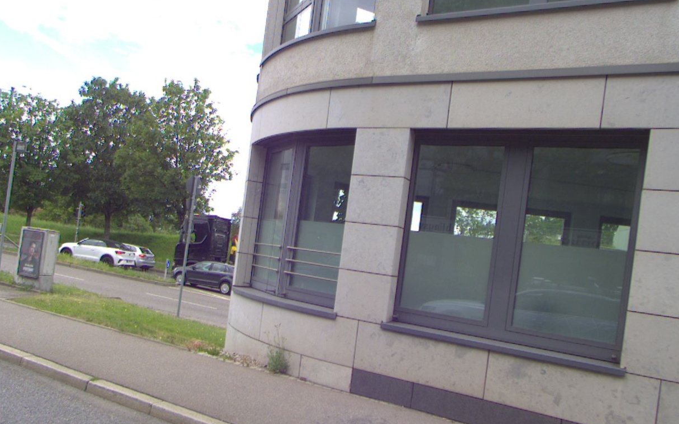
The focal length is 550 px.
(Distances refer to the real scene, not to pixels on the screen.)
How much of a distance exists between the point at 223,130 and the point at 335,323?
30.9m

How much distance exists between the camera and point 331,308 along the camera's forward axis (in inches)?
248

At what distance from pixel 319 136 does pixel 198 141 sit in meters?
30.3

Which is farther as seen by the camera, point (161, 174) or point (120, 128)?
point (120, 128)

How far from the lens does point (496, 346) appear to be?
17.4 ft

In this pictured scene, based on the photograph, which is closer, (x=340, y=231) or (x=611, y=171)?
(x=340, y=231)

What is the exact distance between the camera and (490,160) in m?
7.86

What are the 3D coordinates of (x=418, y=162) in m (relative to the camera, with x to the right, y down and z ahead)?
(0.83, -0.51, 6.03)

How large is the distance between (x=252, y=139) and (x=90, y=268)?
20762 millimetres

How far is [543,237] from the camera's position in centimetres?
549

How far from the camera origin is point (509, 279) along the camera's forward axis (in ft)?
18.0

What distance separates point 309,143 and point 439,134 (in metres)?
1.67

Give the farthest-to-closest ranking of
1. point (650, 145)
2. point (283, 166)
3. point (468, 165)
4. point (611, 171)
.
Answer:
1. point (468, 165)
2. point (611, 171)
3. point (283, 166)
4. point (650, 145)

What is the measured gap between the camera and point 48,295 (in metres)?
9.67

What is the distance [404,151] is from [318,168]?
175 inches

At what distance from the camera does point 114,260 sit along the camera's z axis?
90.5 ft

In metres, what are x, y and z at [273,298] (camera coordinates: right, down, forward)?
(-0.83, 1.03, 6.77)

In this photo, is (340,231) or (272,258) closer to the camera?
(340,231)

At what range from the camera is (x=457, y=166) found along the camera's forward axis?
27.6 ft

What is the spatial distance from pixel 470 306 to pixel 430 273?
524 millimetres

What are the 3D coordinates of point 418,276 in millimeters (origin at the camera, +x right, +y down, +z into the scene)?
(827, 664, 5917)

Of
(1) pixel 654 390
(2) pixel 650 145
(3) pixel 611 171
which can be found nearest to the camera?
(1) pixel 654 390

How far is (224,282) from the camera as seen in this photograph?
26.4 meters
